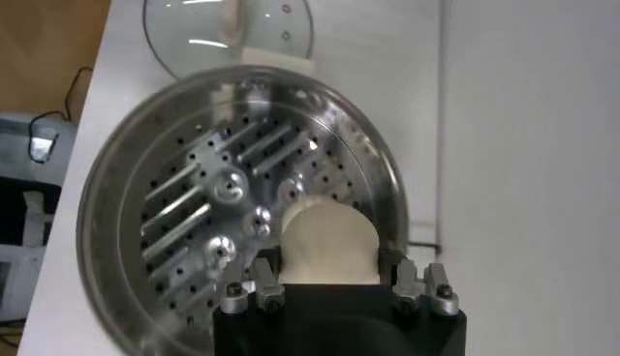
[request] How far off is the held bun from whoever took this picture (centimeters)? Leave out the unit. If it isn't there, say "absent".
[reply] 21.5
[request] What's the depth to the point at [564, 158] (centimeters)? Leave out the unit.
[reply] 35.9
